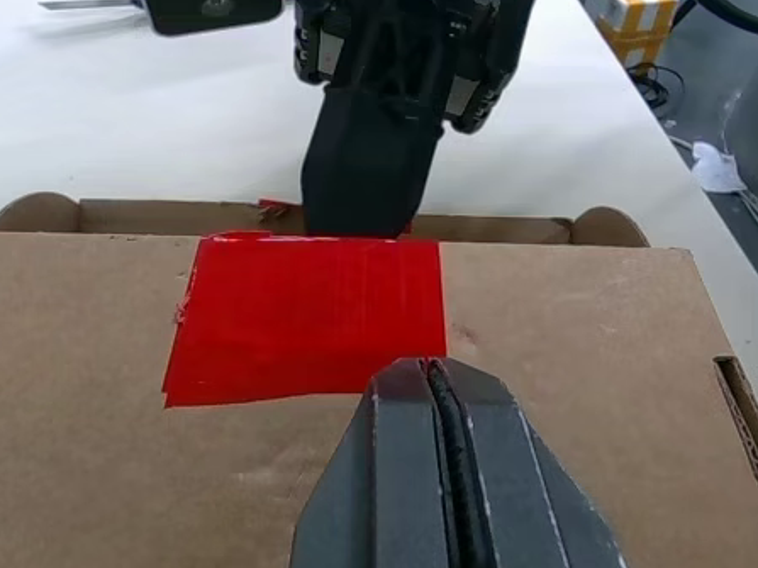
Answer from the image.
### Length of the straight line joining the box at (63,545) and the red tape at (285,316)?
The segment joining the box at (63,545) and the red tape at (285,316) has a length of 49mm.

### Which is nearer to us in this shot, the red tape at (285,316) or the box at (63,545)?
The red tape at (285,316) and the box at (63,545) differ in depth, and the closer of them is the box.

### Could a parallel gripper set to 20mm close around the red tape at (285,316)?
No

